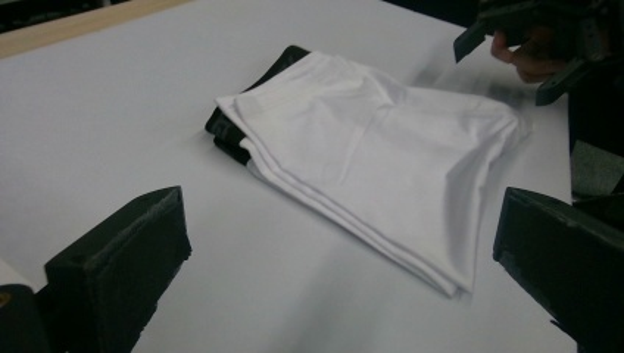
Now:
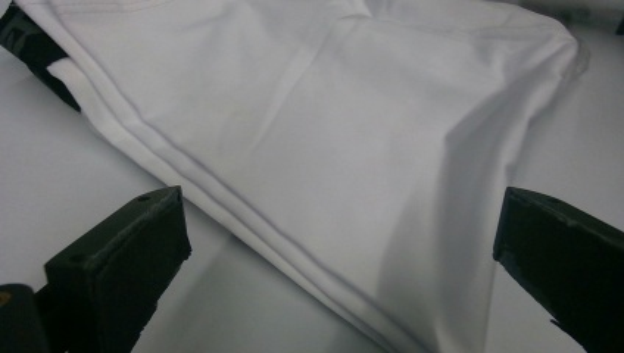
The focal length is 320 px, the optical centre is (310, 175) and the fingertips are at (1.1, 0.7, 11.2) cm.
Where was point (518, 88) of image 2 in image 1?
[484, 147]
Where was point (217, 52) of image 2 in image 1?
[310, 130]
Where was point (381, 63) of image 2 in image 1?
[404, 134]
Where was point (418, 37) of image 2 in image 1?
[424, 117]
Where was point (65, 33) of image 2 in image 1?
[244, 125]
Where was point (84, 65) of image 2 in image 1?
[254, 141]
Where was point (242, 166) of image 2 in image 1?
[337, 192]
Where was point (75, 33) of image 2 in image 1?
[248, 124]
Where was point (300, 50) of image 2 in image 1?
[356, 128]
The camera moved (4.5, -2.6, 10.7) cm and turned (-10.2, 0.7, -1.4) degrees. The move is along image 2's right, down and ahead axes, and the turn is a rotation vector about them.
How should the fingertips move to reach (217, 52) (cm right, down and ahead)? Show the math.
In image 1: (310, 130)
Lens distortion: small
Corrected for the turn = (310, 130) rotated by (10.2, -0.7, 1.4) degrees = (308, 70)
Parallax in x = 308 − 217 = 91 px
Pixels from centre = 308 − 310 = -2 px
Depth = (focal length × move right − pixels from centre × move ahead) / parallax = (320 × 4.5 − (-2) × 10.7) / 91 = (1440 − (-21.4)) / 91 = 1461.4 / 91 = 16.1 cm
Right of the camera = (x − centre x) × depth / focal length = (217 − 310) × 16.1 / 320 = -4.7 cm
Down from the camera = (y − centre y) × depth / focal length = (52 − 175) × 16.1 / 320 = -6.2 cm
Offset = (right, down, depth) − fingertips = (-4.7, -6.2, 16.1) − (1.1, 0.7, 11.2) = (-5.8, -6.9, 4.9) cm
Between the fingers? no
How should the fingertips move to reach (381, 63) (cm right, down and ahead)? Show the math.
In image 1: (404, 134)
Lens distortion: small
Corrected for the turn = (404, 134) rotated by (10.2, -0.7, 1.4) degrees = (405, 77)
Parallax in x = 405 − 381 = 24 px
Pixels from centre = 405 − 310 = 95 px
Depth = (focal length × move right − pixels from centre × move ahead) / parallax = (320 × 4.5 − 95 × 10.7) / 24 = (1440 − 1016.5) / 24 = 423.5 / 24 = 17.6 cm
Right of the camera = (x − centre x) × depth / focal length = (381 − 310) × 17.6 / 320 = 3.9 cm
Down from the camera = (y − centre y) × depth / focal length = (63 − 175) × 17.6 / 320 = -6.2 cm
Offset = (right, down, depth) − fingertips = (3.9, -6.2, 17.6) − (1.1, 0.7, 11.2) = (2.8, -6.9, 6.4) cm
Between the fingers? no
